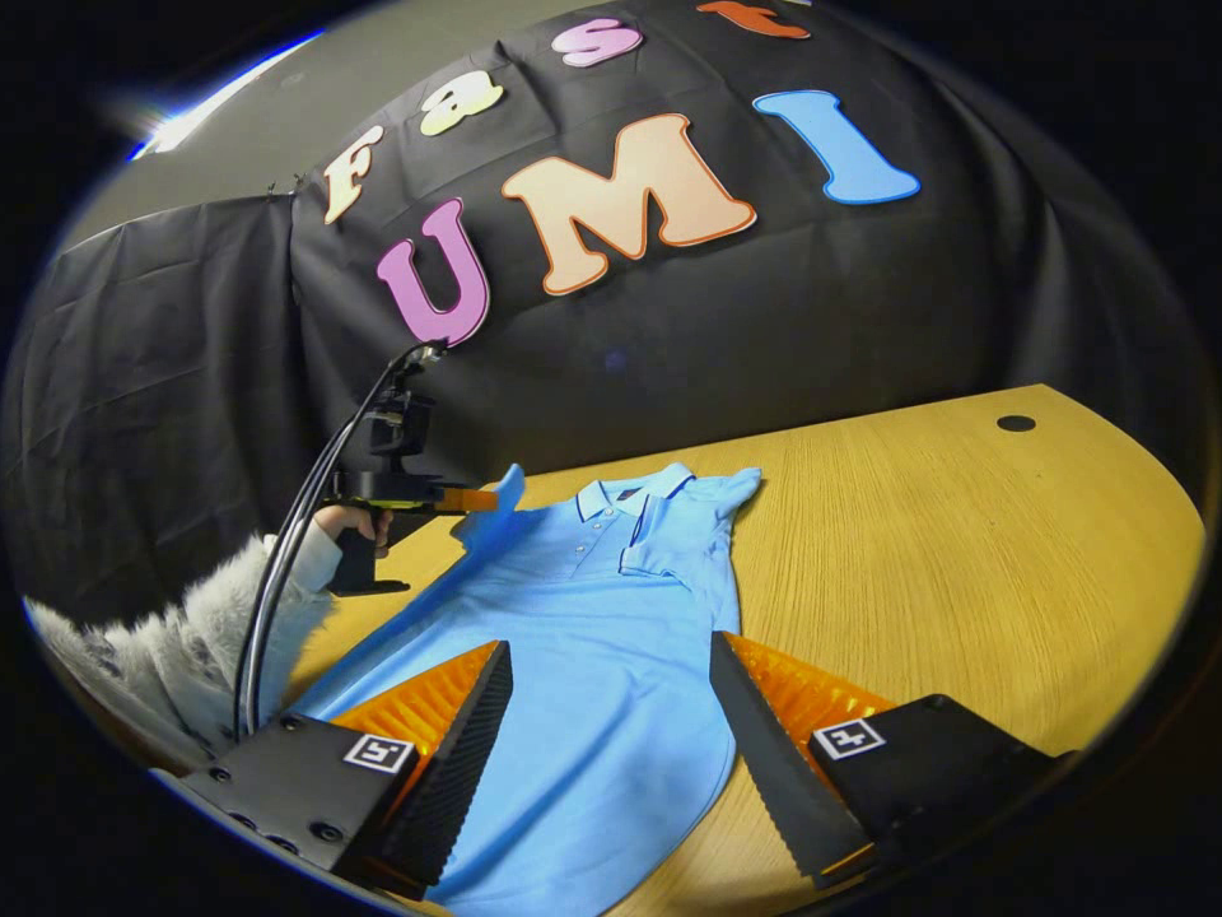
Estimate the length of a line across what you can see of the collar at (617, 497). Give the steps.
True span ≈ 15.0 cm
Edges: (577, 507), (685, 482)
Span in the image = sqrt((685 - 577)^2 + (507 - 482)^2) = 111 px
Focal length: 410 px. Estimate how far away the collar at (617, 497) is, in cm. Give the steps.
Depth = focal length * true span / span in the image = 410 * 15.0 / 111 = 55.4 cm
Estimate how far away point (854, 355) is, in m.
0.495
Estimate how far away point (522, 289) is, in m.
0.623
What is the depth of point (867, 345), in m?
0.479
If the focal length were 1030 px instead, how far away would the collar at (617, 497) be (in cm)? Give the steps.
Depth = focal length * true span / span in the image = 1030 * 15.0 / 111 = 139.2 cm
